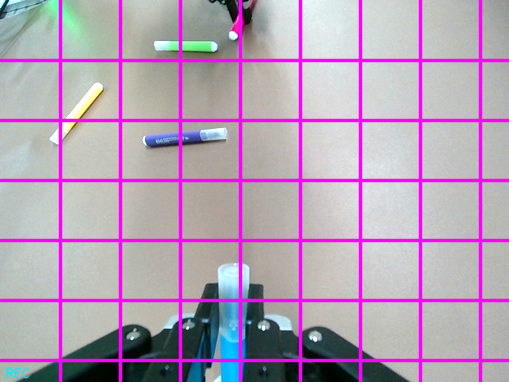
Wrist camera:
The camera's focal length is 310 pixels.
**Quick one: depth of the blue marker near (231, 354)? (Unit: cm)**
about 14.7 cm

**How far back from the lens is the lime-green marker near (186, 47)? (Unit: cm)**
about 53.2 cm

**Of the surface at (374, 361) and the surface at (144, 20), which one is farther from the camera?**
the surface at (144, 20)

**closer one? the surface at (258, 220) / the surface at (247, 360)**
the surface at (247, 360)

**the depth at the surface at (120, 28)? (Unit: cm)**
about 63.8 cm

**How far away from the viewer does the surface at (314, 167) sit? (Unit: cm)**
about 36.7 cm

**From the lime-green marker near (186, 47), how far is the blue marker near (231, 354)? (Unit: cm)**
about 51.9 cm

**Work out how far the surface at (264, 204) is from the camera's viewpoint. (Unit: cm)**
about 36.4 cm

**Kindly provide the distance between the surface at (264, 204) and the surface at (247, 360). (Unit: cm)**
about 27.4 cm

